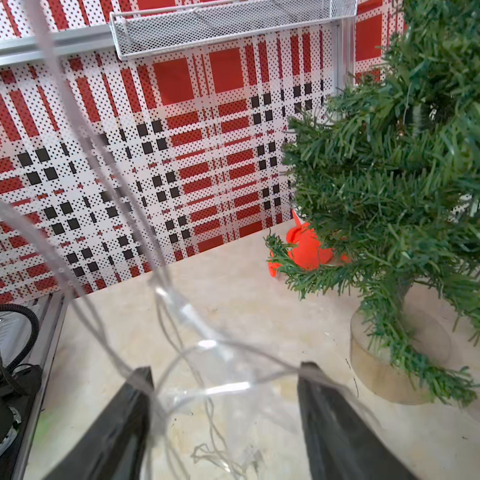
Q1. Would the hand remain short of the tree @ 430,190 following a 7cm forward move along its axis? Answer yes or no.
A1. Yes

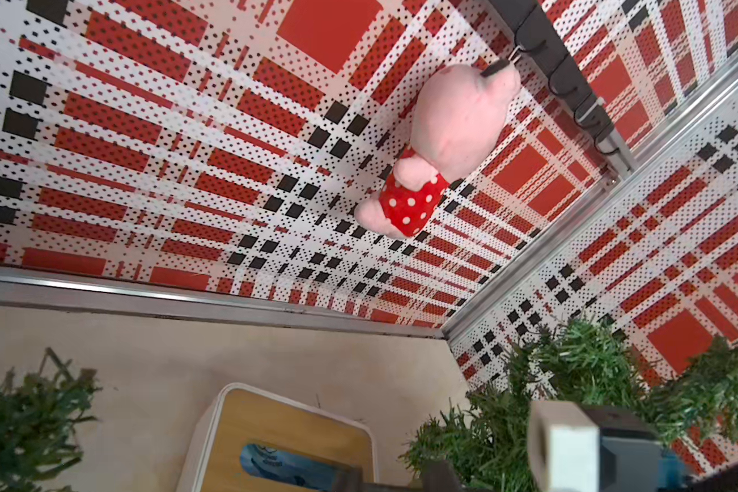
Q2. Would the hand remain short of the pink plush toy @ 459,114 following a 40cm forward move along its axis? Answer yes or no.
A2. No

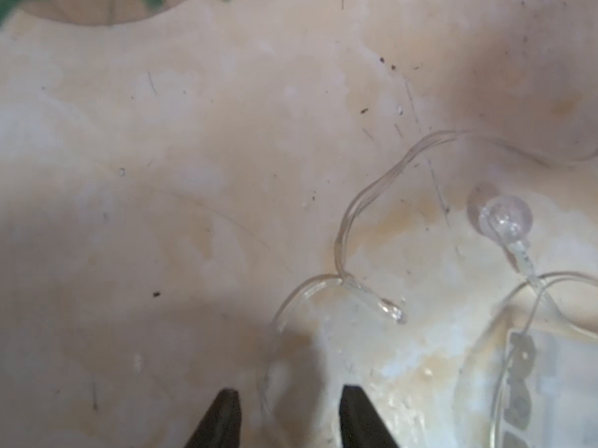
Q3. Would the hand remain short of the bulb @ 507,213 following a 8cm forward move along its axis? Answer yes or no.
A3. No

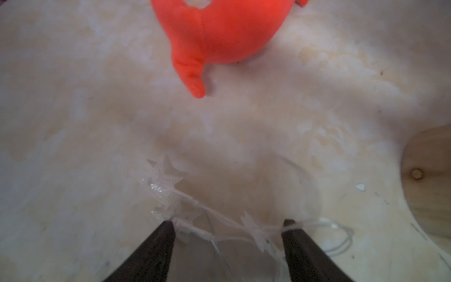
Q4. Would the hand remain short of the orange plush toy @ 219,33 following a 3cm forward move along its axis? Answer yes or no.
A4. Yes

